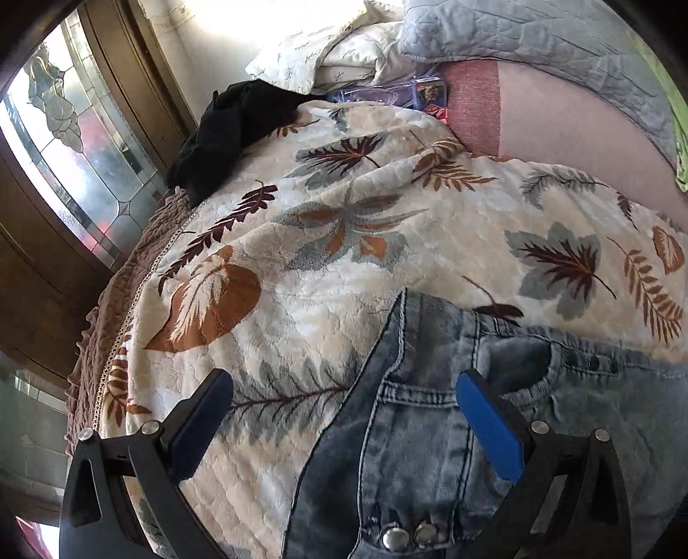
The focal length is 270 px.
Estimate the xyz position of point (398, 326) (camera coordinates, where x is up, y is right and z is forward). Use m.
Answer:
(-0.021, 0.039, 0.180)

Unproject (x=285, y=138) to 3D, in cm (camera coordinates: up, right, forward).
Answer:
(29.3, -10.7, 42.1)

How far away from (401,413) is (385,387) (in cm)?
2.0

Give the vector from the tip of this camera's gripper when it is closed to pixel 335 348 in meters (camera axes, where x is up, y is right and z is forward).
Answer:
(-0.002, -0.005, 0.052)

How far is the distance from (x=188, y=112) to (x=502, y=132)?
988 mm

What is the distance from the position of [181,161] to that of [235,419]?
1.387 ft

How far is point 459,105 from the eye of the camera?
1.107 feet

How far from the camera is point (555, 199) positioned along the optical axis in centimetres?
26.1

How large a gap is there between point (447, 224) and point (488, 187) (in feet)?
0.375

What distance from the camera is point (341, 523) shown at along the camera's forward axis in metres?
0.118

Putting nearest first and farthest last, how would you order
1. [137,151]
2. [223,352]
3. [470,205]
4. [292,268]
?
[223,352], [292,268], [470,205], [137,151]

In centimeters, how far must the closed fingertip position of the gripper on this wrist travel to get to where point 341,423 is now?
5.3

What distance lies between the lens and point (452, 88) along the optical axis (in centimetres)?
32.6

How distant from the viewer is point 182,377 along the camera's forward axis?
21.5 centimetres

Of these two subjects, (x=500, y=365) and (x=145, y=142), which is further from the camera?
(x=145, y=142)

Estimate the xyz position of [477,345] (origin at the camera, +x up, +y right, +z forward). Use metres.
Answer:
(-0.035, 0.097, 0.170)

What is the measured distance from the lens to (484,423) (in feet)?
0.256

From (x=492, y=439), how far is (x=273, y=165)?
44.4 centimetres

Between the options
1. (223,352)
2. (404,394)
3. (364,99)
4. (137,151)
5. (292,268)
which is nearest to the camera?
(404,394)

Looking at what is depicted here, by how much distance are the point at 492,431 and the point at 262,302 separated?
20.7 centimetres

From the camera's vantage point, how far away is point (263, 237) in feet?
0.928

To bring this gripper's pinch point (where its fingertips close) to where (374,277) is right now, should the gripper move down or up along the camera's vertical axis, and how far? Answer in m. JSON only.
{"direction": "up", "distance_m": 0.050}

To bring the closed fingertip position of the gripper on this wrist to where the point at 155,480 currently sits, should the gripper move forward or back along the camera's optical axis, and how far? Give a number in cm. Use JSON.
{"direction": "back", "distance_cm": 8.9}

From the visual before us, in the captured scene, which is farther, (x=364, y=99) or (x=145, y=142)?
(x=145, y=142)

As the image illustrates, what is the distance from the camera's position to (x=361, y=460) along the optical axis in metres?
0.133

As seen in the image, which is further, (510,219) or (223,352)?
(510,219)

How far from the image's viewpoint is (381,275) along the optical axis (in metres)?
0.225
